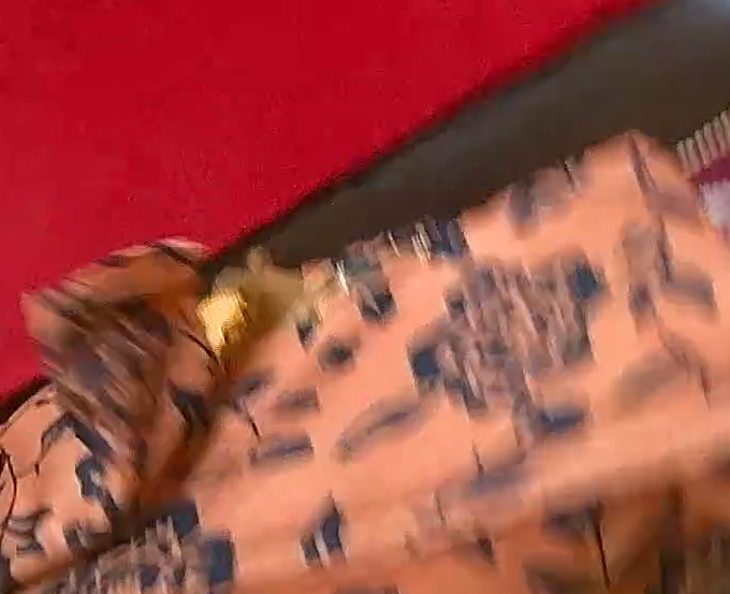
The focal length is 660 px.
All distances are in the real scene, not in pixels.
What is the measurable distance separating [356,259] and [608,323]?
0.485ft

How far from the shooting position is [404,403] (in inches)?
8.95

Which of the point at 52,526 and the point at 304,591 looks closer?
the point at 304,591

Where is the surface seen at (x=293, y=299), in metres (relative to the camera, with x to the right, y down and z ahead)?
(-0.036, 0.001, 0.338)

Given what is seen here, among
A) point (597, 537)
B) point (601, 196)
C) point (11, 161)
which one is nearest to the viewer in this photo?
point (597, 537)

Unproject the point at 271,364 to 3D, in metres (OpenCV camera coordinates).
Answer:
(-0.041, 0.030, 0.291)

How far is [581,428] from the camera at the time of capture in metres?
0.184

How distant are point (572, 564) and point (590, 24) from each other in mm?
325

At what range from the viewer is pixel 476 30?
1.239ft

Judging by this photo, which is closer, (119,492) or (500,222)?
(119,492)

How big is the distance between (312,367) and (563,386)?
11.0 cm

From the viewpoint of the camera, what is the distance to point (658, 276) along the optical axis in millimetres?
219

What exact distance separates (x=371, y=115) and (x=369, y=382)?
205 mm

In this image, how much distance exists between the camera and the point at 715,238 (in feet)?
0.730

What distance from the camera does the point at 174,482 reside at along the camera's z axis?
0.805 ft

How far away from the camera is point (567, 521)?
0.162 metres

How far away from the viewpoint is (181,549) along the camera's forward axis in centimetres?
21.1

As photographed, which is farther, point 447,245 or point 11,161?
point 11,161

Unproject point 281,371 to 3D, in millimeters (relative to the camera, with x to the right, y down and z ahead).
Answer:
(-36, 32, 282)

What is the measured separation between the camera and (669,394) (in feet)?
0.579

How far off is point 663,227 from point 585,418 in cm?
9.7

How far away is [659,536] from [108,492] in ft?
0.650

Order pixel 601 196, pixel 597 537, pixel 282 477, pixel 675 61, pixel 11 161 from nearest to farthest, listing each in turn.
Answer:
pixel 597 537
pixel 282 477
pixel 601 196
pixel 675 61
pixel 11 161
